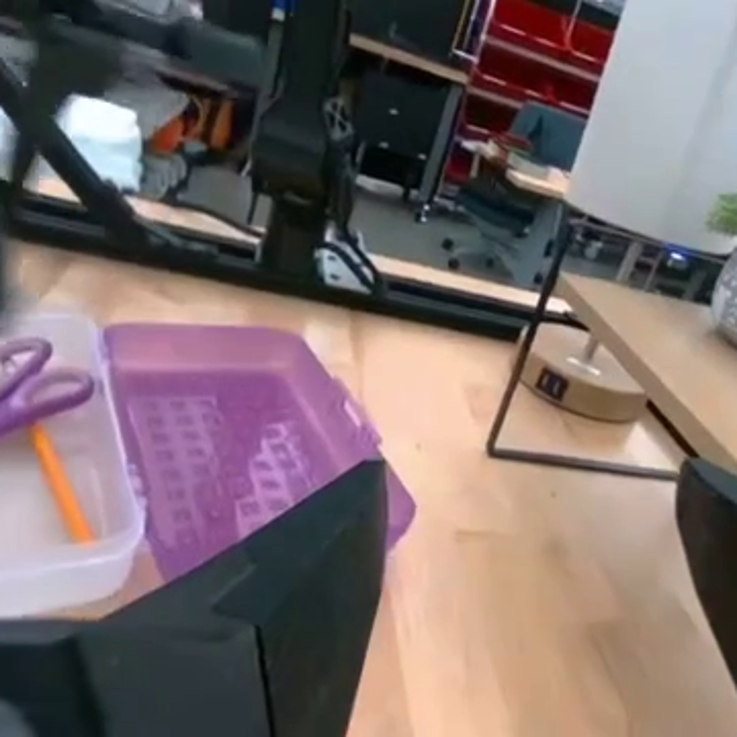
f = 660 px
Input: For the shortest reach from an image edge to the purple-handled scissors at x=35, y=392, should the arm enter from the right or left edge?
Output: left
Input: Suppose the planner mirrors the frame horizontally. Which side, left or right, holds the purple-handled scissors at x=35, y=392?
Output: right
